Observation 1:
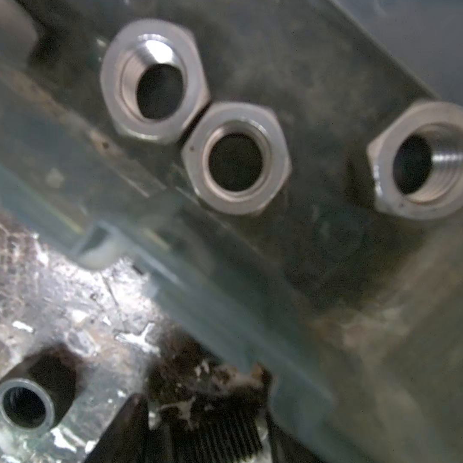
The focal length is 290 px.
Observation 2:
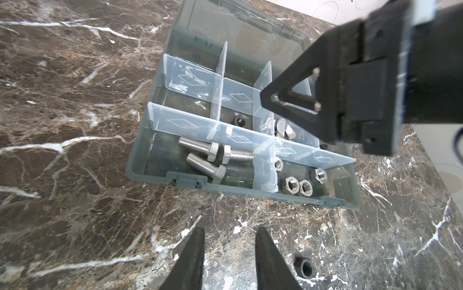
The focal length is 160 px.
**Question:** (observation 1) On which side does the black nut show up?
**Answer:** left

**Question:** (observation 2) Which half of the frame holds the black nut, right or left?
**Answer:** right

